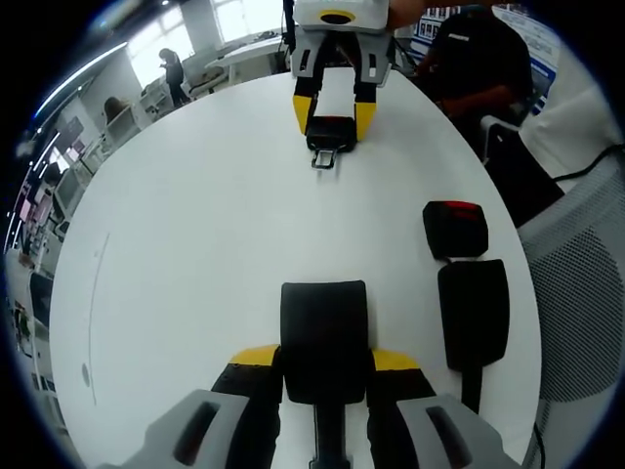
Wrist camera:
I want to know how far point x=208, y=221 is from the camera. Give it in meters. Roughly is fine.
Maybe 0.18 m.
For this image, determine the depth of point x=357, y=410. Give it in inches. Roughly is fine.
Somewhere near 4 in.
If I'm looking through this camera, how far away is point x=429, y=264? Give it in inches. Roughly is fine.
It's roughly 6 in from the lens.
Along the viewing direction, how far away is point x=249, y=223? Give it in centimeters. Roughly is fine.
17 cm from the camera.
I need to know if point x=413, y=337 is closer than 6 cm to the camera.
no
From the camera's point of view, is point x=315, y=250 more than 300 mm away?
no
